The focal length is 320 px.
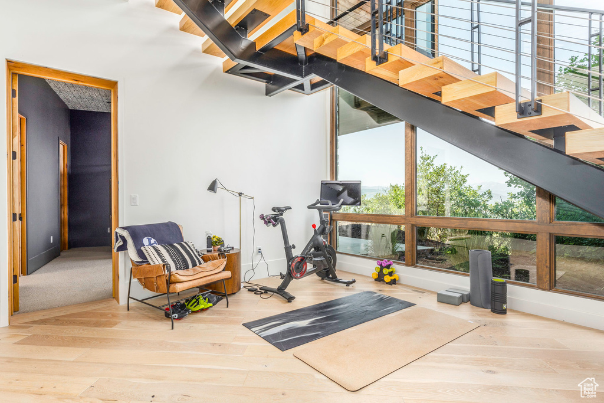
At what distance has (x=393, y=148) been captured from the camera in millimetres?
4312

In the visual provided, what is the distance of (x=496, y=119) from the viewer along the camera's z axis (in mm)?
1963

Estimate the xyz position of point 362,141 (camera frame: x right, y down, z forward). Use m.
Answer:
(0.89, -0.88, 4.68)

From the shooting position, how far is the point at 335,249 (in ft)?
16.6

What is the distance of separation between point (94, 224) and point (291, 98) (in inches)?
216

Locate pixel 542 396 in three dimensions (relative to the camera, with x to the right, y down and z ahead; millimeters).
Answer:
(1339, 1088, 1766)

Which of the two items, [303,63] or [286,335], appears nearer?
[286,335]

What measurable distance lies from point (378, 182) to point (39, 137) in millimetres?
5425

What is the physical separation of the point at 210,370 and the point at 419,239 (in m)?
2.94

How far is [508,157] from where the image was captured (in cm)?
215

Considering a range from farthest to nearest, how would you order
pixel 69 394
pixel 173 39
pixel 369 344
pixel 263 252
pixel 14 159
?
pixel 263 252 → pixel 173 39 → pixel 14 159 → pixel 369 344 → pixel 69 394

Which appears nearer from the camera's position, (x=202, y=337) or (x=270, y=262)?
(x=202, y=337)

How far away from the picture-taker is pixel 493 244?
3.38 meters

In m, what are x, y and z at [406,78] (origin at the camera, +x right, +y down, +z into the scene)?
(0.74, -0.87, 2.25)

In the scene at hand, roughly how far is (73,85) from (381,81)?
17.5 feet

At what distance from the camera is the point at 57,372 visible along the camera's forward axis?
6.61 ft

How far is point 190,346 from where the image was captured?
7.84 feet

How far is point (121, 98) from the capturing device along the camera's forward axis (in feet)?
10.9

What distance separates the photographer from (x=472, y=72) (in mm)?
2287

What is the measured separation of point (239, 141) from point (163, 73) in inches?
45.4

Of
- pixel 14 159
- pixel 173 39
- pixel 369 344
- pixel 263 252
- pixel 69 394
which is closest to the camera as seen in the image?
pixel 69 394

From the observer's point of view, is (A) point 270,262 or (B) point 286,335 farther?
(A) point 270,262

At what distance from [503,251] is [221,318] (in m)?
2.94
